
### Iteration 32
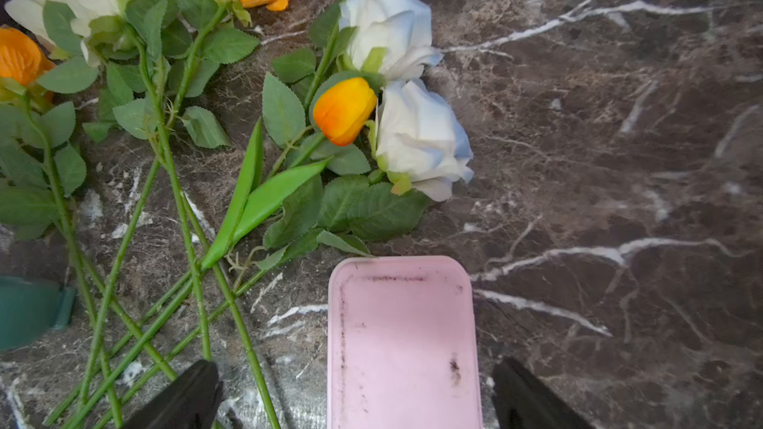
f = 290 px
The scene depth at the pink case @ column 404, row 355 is eighteen centimetres.
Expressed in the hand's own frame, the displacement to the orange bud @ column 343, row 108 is one centimetre left, six centimetres up and fourteen centimetres forward.

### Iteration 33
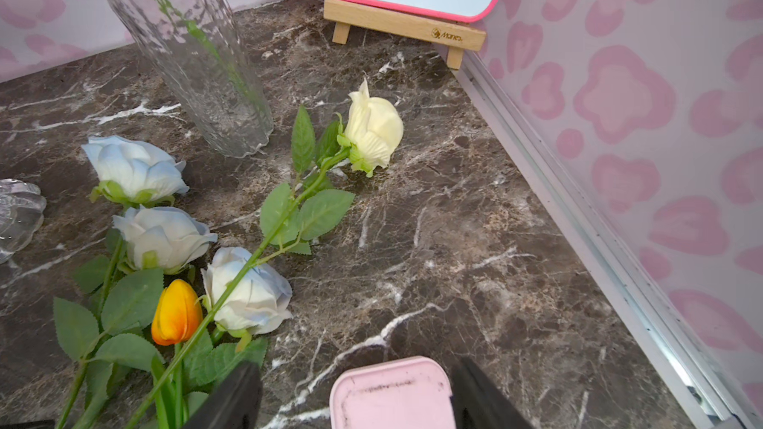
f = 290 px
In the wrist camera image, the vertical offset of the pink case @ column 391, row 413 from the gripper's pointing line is twelve centimetres down.
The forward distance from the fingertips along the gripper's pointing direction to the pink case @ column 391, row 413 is six centimetres.
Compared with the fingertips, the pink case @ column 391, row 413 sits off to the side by three centimetres right.
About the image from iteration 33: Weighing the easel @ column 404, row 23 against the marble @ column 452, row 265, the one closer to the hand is the marble.
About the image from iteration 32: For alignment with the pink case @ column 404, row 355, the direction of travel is right.
